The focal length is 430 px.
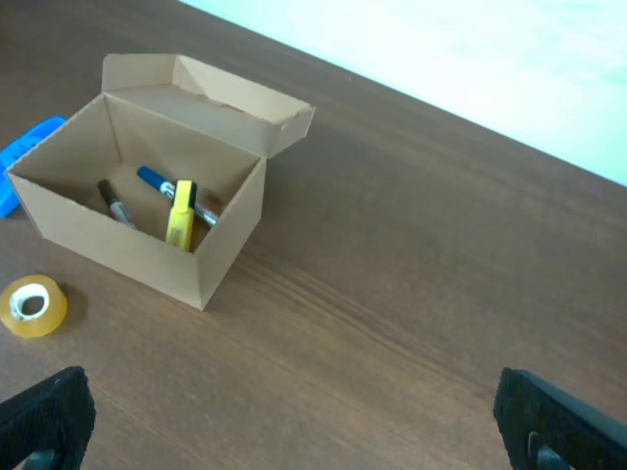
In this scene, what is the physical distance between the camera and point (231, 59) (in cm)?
67.6

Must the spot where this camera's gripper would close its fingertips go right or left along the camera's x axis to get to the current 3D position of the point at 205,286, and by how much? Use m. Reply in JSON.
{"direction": "left", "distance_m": 0.100}

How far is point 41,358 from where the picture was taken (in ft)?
1.21

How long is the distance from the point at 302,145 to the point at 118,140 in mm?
234

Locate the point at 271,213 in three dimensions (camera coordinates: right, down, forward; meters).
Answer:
(-0.051, -0.026, 0.506)

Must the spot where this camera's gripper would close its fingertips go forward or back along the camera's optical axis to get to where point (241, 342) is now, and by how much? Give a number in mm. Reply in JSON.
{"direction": "forward", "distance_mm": 312}

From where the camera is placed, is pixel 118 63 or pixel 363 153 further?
pixel 363 153

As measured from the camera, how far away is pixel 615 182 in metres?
0.64

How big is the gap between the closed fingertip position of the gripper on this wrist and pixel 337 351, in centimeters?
33.3

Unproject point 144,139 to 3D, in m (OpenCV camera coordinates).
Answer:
(-0.191, -0.108, 0.470)

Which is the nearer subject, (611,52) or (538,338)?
(538,338)

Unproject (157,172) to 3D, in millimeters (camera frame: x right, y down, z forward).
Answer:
(-189, -75, 505)

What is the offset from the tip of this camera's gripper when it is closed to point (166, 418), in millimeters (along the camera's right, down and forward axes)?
(-123, 123, 263)

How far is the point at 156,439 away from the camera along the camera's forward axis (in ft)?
1.14

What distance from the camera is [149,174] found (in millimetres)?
493

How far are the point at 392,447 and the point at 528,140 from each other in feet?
1.66

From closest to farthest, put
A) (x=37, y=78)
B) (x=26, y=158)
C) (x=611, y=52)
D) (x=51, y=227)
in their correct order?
(x=26, y=158)
(x=51, y=227)
(x=611, y=52)
(x=37, y=78)

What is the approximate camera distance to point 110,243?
1.265ft

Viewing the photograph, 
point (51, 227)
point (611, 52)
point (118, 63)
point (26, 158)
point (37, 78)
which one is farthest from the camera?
point (37, 78)

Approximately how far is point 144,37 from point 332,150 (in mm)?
378

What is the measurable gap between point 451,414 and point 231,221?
274mm

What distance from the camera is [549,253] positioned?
53.6 centimetres

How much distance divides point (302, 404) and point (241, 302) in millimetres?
116

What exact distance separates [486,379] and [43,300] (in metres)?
0.44

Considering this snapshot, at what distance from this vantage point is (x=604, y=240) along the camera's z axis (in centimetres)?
56.3

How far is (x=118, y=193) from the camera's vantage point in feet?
1.59
